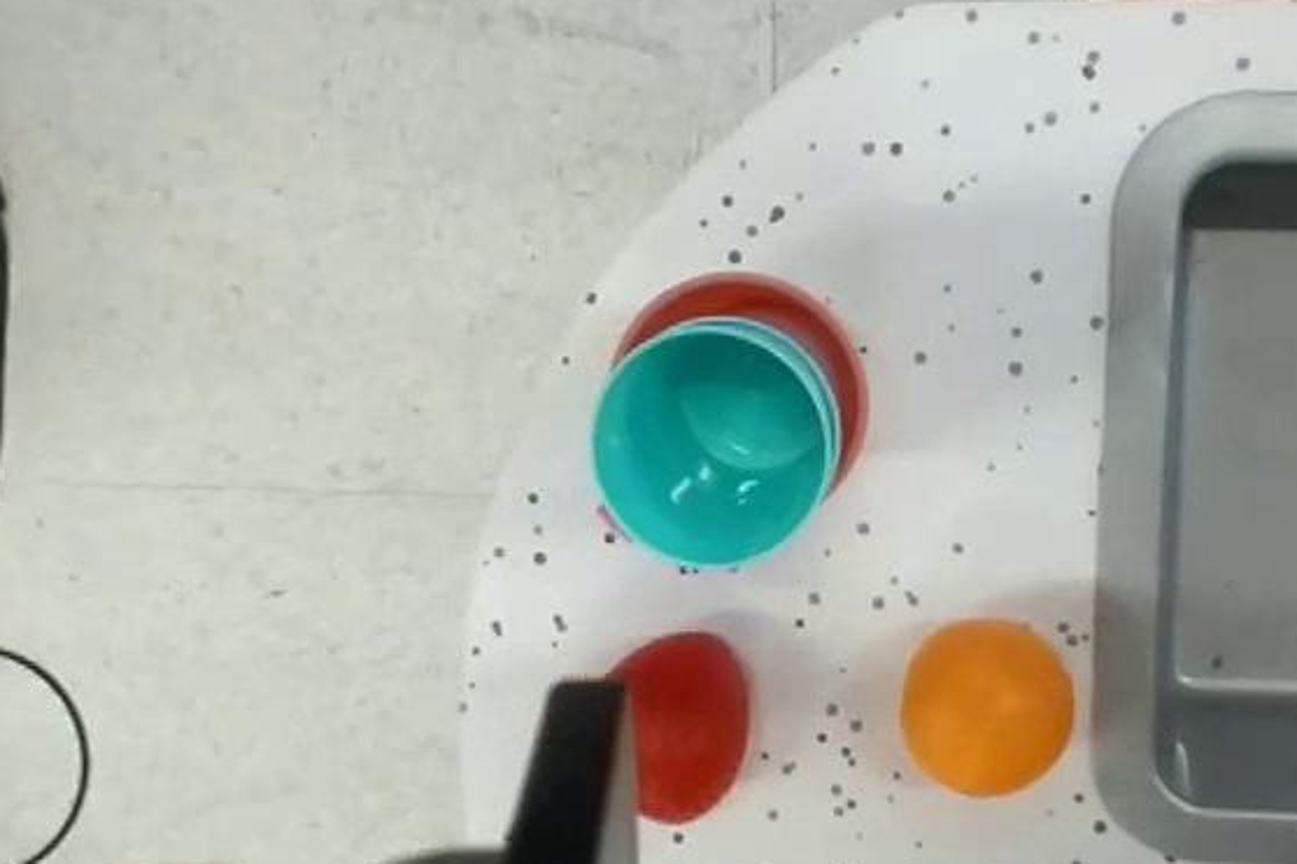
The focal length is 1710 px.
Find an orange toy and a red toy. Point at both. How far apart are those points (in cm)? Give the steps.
Orange toy: at (988, 709), depth ≈ 39.3 cm
Red toy: at (695, 730), depth ≈ 41.5 cm
Difference in the image plane ≈ 6.9 cm
Depth difference = 41.5 − 39.3 = 2.2 cm
Distance = √(difference in the image plane² + depth difference²) = √(6.9² + 2.2²) = 7.2 cm
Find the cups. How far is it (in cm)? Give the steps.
Pixel: (711, 443)
Opposite edges: (651, 338), (781, 542)
Span in the image = √((781 − 651)² + (542 − 338)²) = 242 px
True span ≈ 4.8 cm
Distance from the camera = focal length × true span ÷ span in the image = 1710 × 4.8 ÷ 242 = 33.9 cm
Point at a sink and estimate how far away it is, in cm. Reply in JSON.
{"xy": [1144, 471], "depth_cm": 40.9}
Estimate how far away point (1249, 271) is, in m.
0.453
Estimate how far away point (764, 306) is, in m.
0.362
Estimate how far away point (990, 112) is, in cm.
40.1
